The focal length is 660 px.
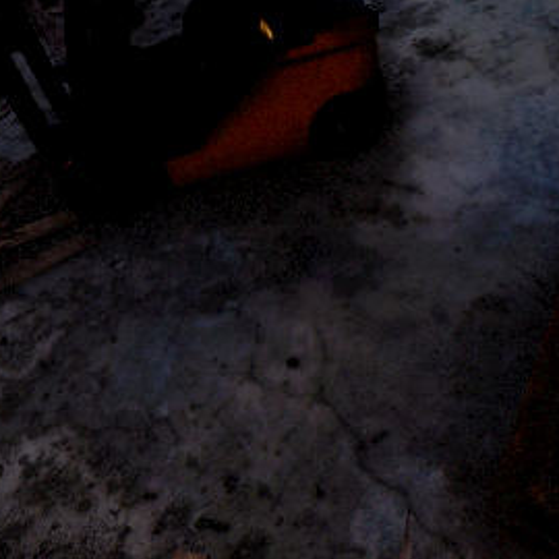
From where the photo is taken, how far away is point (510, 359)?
397 centimetres

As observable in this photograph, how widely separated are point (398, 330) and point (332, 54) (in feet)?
6.01

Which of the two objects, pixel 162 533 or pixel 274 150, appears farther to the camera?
pixel 274 150

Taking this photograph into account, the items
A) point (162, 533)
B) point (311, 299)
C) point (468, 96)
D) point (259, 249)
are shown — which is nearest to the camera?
point (162, 533)

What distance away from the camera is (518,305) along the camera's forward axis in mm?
4142

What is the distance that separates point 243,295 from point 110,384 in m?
1.02

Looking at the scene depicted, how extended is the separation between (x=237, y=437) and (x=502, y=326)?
166 cm

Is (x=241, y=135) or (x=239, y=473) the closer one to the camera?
(x=239, y=473)

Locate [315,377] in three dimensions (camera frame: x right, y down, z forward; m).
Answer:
(0.20, 0.53, 4.13)

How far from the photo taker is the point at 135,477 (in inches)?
157

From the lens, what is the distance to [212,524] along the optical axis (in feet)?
12.4

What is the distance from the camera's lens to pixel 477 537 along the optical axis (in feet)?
11.5

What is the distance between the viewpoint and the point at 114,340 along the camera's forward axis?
4.56 meters

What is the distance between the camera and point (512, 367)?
3936 mm

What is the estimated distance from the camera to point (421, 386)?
13.0ft

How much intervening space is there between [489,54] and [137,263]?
3.42 m

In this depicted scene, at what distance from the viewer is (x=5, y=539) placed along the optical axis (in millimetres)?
3936

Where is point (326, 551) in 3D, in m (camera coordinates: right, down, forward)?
(0.21, 1.27, 3.59)

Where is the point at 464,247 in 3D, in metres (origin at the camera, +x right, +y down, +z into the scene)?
(1.19, -0.25, 4.45)

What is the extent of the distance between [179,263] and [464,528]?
95.7 inches

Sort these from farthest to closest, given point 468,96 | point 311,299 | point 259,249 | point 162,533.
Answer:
point 468,96
point 259,249
point 311,299
point 162,533

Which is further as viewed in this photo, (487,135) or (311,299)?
(487,135)

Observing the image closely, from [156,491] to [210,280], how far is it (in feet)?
4.58
